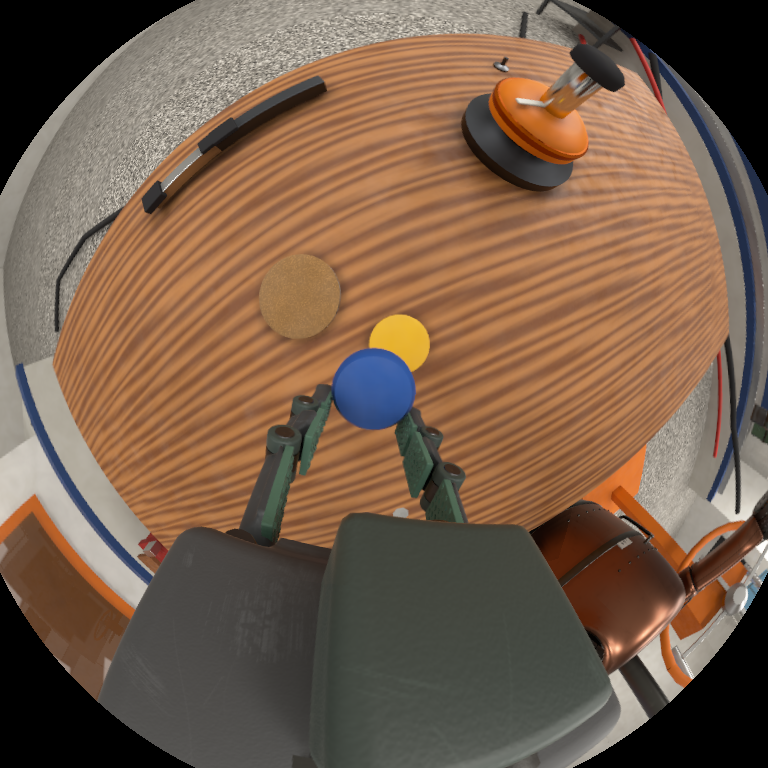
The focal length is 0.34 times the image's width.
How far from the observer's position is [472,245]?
0.870 feet

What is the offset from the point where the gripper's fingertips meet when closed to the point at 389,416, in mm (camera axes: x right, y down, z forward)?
(16, -5, -1)

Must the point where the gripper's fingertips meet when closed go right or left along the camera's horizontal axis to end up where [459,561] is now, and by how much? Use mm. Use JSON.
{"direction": "right", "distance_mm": 21}

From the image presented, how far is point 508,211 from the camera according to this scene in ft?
0.818

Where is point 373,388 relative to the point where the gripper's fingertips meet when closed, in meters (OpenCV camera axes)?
(0.006, -0.023, -0.007)

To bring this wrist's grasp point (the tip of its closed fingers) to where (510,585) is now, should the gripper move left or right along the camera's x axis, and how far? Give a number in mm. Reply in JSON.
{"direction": "right", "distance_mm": 28}

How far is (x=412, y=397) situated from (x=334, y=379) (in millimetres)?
52

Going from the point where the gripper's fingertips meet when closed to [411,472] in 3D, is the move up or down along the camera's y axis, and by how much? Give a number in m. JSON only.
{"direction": "down", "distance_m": 0.023}

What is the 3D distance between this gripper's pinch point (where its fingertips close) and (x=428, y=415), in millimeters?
175

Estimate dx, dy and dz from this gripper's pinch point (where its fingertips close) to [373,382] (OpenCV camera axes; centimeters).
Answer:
(0.6, -2.7, -0.9)

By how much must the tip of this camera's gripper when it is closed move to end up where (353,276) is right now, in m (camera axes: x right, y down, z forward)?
(-0.023, -0.149, 0.106)

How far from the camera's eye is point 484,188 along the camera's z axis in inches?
9.47

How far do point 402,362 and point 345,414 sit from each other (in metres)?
0.051

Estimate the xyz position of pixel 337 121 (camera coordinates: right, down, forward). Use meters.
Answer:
(-0.060, -0.341, 0.207)

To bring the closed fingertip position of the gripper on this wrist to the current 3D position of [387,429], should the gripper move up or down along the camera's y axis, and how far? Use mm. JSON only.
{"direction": "down", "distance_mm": 33}

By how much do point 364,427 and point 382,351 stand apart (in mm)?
53

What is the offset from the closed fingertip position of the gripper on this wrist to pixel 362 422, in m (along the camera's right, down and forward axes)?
(-0.002, -0.001, 0.001)

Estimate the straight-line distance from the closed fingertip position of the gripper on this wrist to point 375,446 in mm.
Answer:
182

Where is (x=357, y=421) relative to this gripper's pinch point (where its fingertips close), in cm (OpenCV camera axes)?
(-0.5, -0.1, 0.1)

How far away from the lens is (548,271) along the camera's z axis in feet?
0.893
